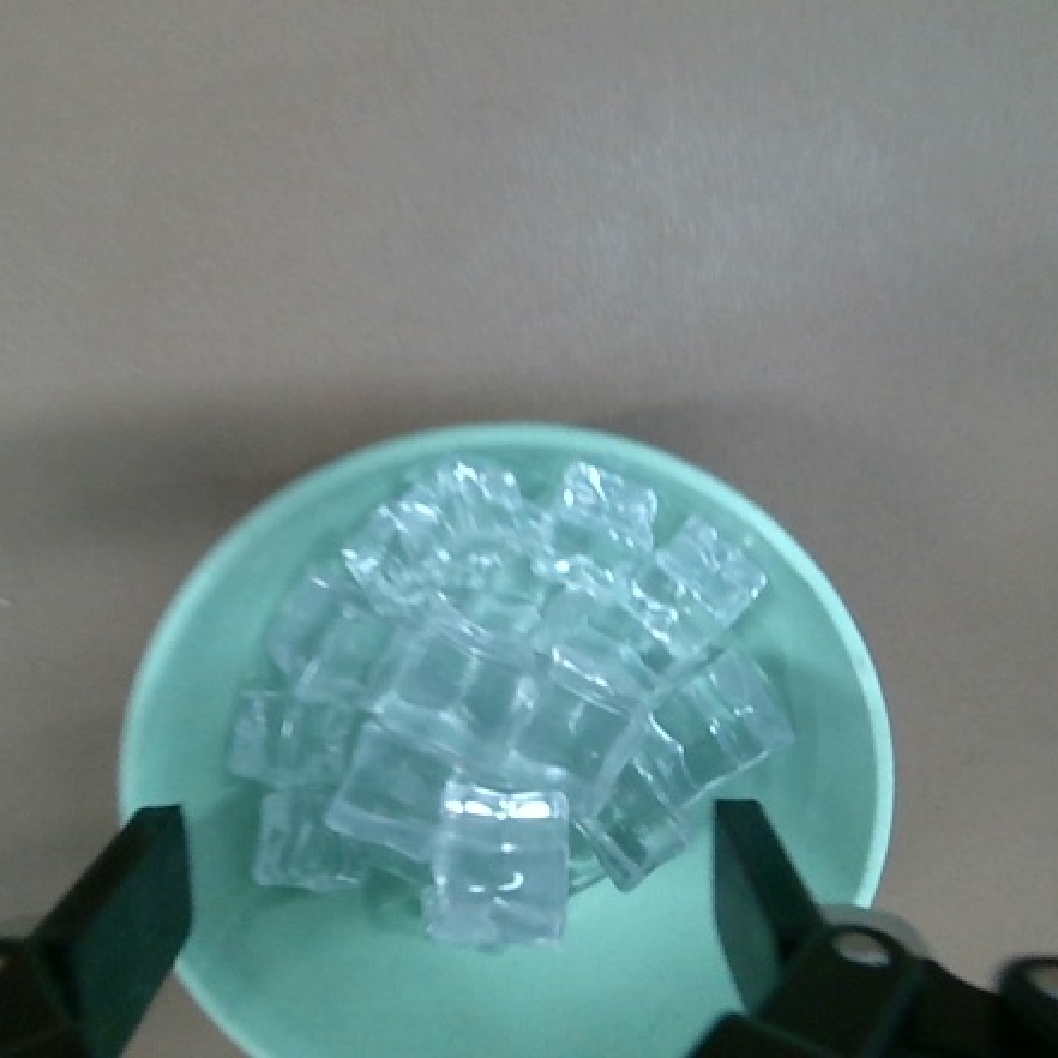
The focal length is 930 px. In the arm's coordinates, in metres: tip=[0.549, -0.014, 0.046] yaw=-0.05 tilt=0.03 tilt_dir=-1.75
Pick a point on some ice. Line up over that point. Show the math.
Ice: at (497, 891)
Going straight down, the gripper lands at: (456, 769)
Error right in the picture ~ 0.007 m
Error up in the picture ~ -0.027 m
Picture right, in the arm's axes = (cos(yaw), sin(yaw)) = (cos(-0.05), sin(-0.05)) = (0.999, -0.050)
Picture up, in the arm's axes = (-sin(yaw), cos(yaw)) = (0.050, 0.999)
Move = error right * picture right + error up * picture up = 0.007 * (0.999, -0.050) + (-0.027) * (0.050, 0.999) = (0.006, -0.027) m
New position = tip + move = (0.549, -0.014) + (0.006, -0.027) = (0.555, -0.041) m
Distance to move = sqrt(0.006**2 + (-0.027)**2) = 0.028 m
Already lined up (within 0.02 m)? 0.028 >= 0.02, so no
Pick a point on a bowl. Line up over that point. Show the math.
Bowl: at (301, 975)
Going straight down, the gripper lands at: (456, 769)
Error right in the picture ~ -0.031 m
Error up in the picture ~ -0.038 m
Picture right, in the arm's axes = (cos(yaw), sin(yaw)) = (cos(-0.05), sin(-0.05)) = (0.999, -0.050)
Picture up, in the arm's axes = (-sin(yaw), cos(yaw)) = (0.050, 0.999)
Move = error right * picture right + error up * picture up = -0.031 * (0.999, -0.050) + (-0.038) * (0.050, 0.999) = (-0.033, -0.036) m
New position = tip + move = (0.549, -0.014) + (-0.033, -0.036) = (0.516, -0.050) m
Distance to move = sqrt((-0.033)**2 + (-0.036)**2) = 0.049 m
Already lined up (within 0.02 m)? 0.049 >= 0.02, so no
